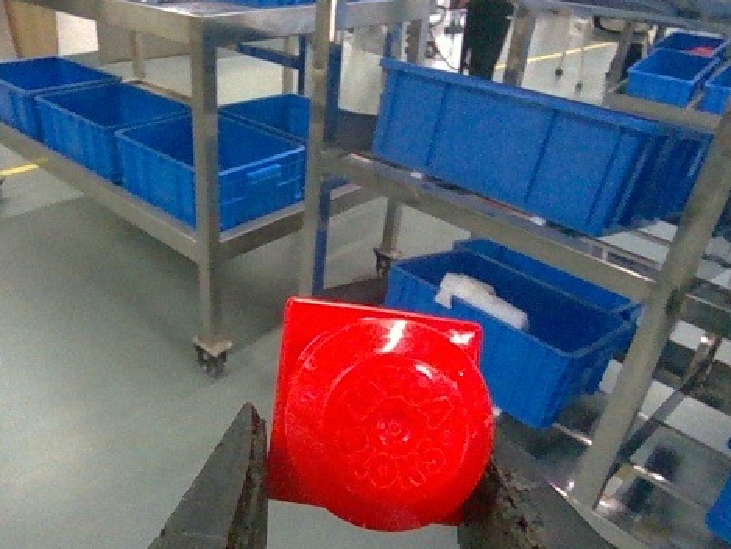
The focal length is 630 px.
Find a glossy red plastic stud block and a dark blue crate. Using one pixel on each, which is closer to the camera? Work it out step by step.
Glossy red plastic stud block: pixel (382, 409), depth ≈ 7.9 cm
Dark blue crate: pixel (535, 370), depth ≈ 113.9 cm
Compare the depths: 7.9 < 113.9
Answer: glossy red plastic stud block
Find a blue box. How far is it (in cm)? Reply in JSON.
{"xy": [262, 164], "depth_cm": 152.5}
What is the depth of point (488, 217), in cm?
96.7
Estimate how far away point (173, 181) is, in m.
1.538
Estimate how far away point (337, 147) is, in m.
1.210
